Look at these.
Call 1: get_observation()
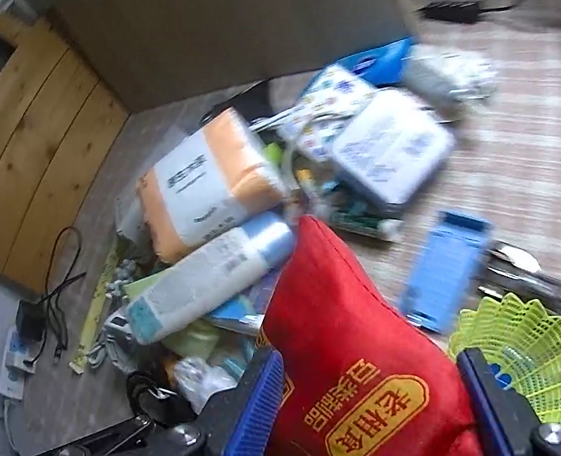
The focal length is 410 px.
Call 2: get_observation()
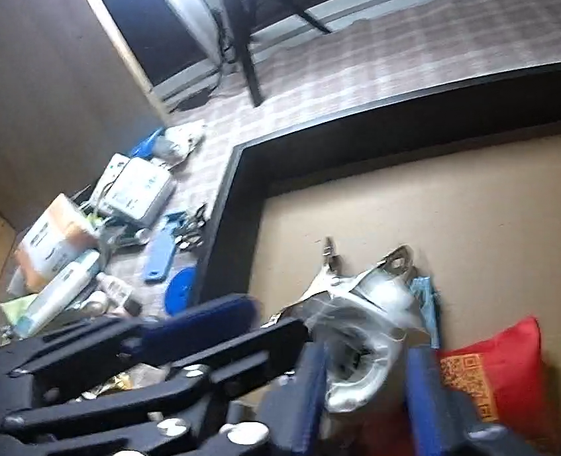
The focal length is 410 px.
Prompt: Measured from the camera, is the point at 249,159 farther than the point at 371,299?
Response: yes

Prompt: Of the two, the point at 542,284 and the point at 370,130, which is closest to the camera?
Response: The point at 542,284 is in front.

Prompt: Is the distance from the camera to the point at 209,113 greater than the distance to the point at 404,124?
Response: yes

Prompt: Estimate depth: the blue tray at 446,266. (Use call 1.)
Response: Around 0.241 m.

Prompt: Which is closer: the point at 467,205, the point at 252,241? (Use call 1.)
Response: The point at 467,205 is closer.

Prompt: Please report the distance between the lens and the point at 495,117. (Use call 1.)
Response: About 0.271 m from the camera.

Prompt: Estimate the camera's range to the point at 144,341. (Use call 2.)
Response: Close to 0.151 m.

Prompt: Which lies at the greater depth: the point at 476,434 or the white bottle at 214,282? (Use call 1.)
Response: The white bottle at 214,282.

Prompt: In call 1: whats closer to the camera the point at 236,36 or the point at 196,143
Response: It's the point at 196,143.

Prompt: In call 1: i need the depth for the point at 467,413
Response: 0.084 m.

